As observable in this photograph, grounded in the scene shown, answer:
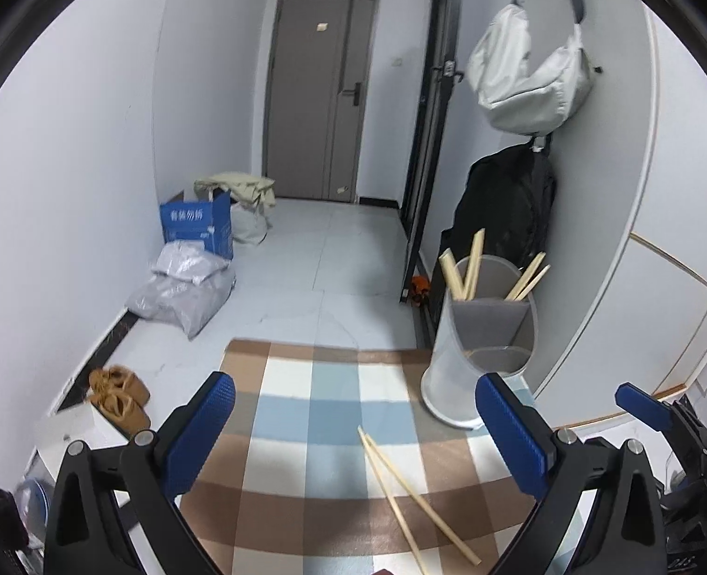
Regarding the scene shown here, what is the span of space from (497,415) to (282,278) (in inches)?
47.59

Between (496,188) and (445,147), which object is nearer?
(496,188)

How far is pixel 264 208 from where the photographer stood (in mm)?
1445

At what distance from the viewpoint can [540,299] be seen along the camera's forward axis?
1.623 feet

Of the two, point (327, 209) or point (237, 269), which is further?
point (327, 209)

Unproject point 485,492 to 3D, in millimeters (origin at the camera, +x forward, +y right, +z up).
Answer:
(221, 138, -212)

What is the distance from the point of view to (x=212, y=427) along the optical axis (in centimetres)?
8.0

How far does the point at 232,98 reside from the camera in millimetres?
1416

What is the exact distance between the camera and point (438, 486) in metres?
0.231

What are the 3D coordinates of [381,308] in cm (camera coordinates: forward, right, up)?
(112.2, 10.8, -8.4)

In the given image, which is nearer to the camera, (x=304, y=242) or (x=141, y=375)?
(x=141, y=375)

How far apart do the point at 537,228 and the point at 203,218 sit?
1118 mm

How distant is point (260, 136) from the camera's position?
75.54 inches

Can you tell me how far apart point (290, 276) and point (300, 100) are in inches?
59.31

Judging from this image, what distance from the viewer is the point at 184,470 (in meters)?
0.059

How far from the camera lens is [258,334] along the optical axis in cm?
92.7

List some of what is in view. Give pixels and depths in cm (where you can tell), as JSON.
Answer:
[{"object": "translucent white utensil holder", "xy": [483, 337], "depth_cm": 27.9}, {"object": "blue box", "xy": [196, 225], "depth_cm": 103.0}, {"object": "checked cloth", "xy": [307, 426], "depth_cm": 27.9}, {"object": "grey bag", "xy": [527, 72]}, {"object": "white cabinet wall", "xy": [643, 258]}]

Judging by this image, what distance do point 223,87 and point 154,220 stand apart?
0.963 meters
